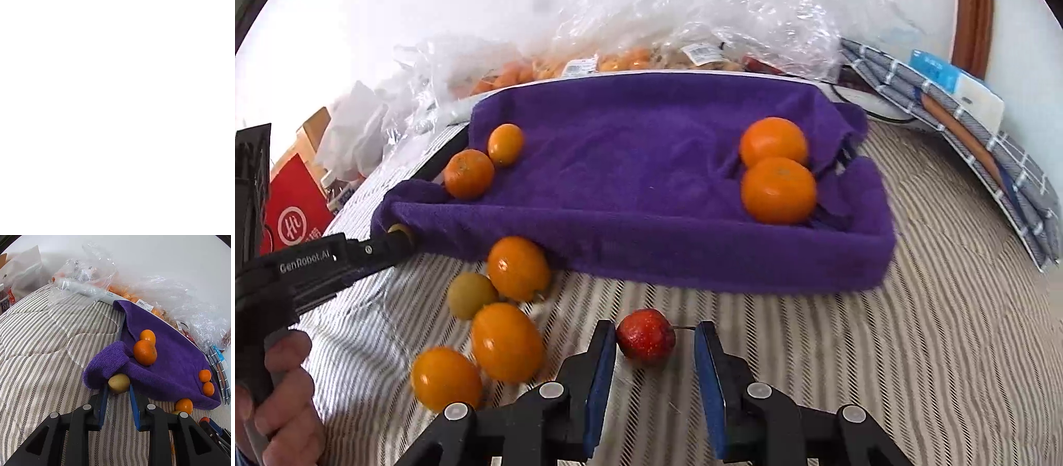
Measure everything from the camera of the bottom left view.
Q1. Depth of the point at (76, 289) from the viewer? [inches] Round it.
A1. 8in

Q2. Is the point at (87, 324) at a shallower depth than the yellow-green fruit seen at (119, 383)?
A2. no

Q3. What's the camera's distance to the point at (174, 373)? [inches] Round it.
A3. 8in

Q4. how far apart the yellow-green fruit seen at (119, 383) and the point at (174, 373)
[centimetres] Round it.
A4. 15cm

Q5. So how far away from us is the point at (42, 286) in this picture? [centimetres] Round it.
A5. 31cm

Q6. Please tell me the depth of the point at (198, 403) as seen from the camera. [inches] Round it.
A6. 6in

